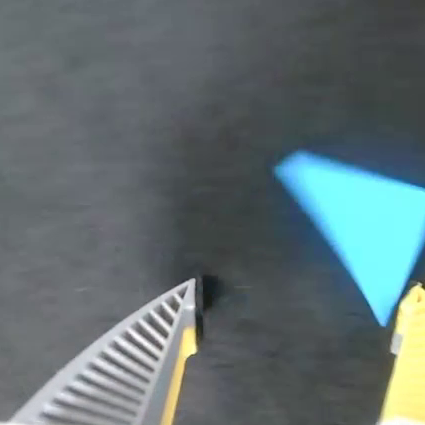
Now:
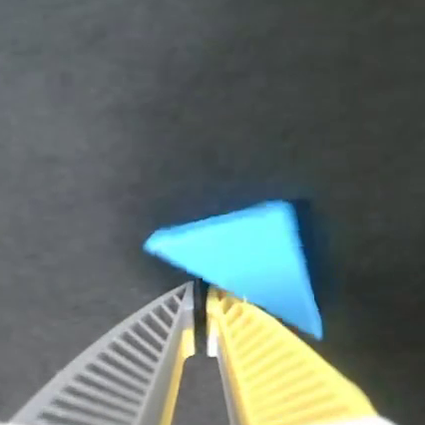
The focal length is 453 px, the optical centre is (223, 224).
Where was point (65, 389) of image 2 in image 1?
on the gripper
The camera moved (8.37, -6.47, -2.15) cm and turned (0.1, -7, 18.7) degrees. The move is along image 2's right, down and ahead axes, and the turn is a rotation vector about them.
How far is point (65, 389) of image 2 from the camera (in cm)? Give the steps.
Match in image 1: it moves with the camera, so can't triangulate
Estimated depth ≈ 8.7 cm
